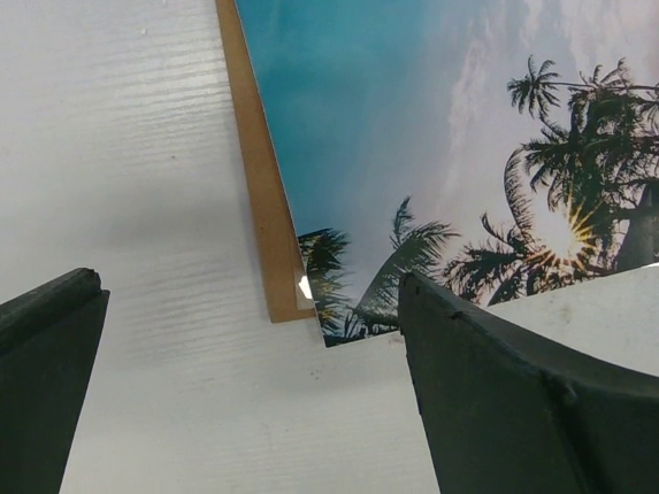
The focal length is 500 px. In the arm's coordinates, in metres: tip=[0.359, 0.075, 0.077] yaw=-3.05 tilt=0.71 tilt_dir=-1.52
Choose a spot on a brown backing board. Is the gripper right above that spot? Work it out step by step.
Brown backing board: at (283, 270)
Spot straight below the gripper: (250, 236)
Gap right in the image ~ 0.015 m
Gap up in the image ~ -0.014 m
Image right, in the arm's axes = (cos(yaw), sin(yaw)) = (cos(-3.05), sin(-3.05)) = (-0.996, -0.091)
Image up, in the arm's axes = (-sin(yaw), cos(yaw)) = (0.091, -0.996)
Move = gap right * image right + gap up * image up = 0.015 * (-0.996, -0.091) + (-0.014) * (0.091, -0.996) = (-0.016, 0.013) m
Goal = tip + move = (0.359, 0.075) + (-0.016, 0.013) = (0.343, 0.088) m
Distance to move = sqrt((-0.016)**2 + 0.013**2) = 0.021 m
Lined up (within 0.02 m)? 0.021 >= 0.02, so no
